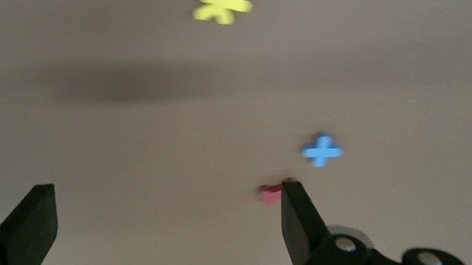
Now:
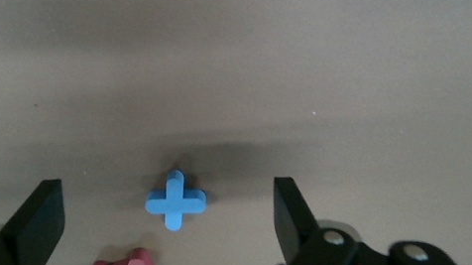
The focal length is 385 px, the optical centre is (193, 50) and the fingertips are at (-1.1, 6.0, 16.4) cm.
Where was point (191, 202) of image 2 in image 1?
[332, 151]
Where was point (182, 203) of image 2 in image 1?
[326, 150]
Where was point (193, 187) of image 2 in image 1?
[334, 142]
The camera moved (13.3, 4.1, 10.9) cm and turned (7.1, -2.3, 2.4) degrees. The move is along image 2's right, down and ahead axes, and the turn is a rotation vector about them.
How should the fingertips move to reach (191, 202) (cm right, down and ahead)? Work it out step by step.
Match in image 1: (332, 151)
Lens distortion: small
Corrected for the turn = (332, 151) rotated by (-7.1, 2.3, -2.4) degrees = (361, 199)
Parallax in x = 361 − 191 = 170 px
Pixels from centre = 361 − 193 = 168 px
Depth = (focal length × move right − pixels from centre × move ahead) ÷ parallax = (385 × 13.3 − 168 × 10.9) ÷ 170 = (5120.5 − 1831.2) ÷ 170 = 3289.3 ÷ 170 = 19.3 cm
Right of the camera = (x − centre x) × depth ÷ focal length = (191 − 193) × 19.3 ÷ 385 = -0.1 cm
Down from the camera = (y − centre y) × depth ÷ focal length = (202 − 50) × 19.3 ÷ 385 = 7.6 cm
From the fingertips = (right, down, depth) − fingertips = (-0.1, 7.6, 19.3) − (-1.1, 6.0, 16.4) = (1.0, 1.6, 2.9) cm
Would the fingertips close on that exact spot? no
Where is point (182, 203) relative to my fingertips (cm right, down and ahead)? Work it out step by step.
Match in image 1: (326, 150)
Lens distortion: small
Corrected for the turn = (326, 150) rotated by (-7.1, 2.3, -2.4) degrees = (355, 198)
Parallax in x = 355 − 182 = 173 px
Pixels from centre = 355 − 193 = 162 px
Depth = (focal length × move right − pixels from centre × move ahead) ÷ parallax = (385 × 13.3 − 162 × 10.9) ÷ 173 = (5120.5 − 1765.8) ÷ 173 = 3354.7 ÷ 173 = 19.4 cm
Right of the camera = (x − centre x) × depth ÷ focal length = (182 − 193) × 19.4 ÷ 385 = -0.6 cm
Down from the camera = (y − centre y) × depth ÷ focal length = (203 − 50) × 19.4 ÷ 385 = 7.7 cm
From the fingertips = (right, down, depth) − fingertips = (-0.6, 7.7, 19.4) − (-1.1, 6.0, 16.4) = (0.5, 1.7, 3.0) cm
Would the fingertips close on that exact spot? no
